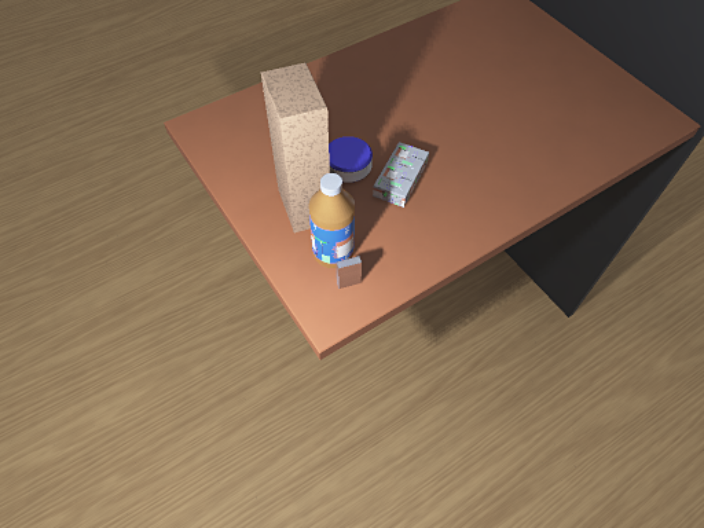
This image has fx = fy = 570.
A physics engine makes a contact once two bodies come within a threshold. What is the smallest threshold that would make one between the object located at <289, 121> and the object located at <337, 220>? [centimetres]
Around 2 cm
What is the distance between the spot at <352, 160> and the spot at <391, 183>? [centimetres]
Around 8 cm
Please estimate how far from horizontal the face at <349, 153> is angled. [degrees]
Around 0 deg
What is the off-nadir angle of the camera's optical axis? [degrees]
Around 32 deg
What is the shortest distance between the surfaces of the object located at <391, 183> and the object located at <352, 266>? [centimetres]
Around 16 cm
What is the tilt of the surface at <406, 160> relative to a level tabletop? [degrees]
Around 0 deg
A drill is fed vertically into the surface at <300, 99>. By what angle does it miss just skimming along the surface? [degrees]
Around 90 deg
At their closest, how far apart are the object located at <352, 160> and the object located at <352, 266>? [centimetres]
Around 19 cm
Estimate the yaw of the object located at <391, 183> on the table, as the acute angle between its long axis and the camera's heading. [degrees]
Around 24 deg
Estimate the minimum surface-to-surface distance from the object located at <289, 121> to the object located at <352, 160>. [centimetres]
Around 3 cm
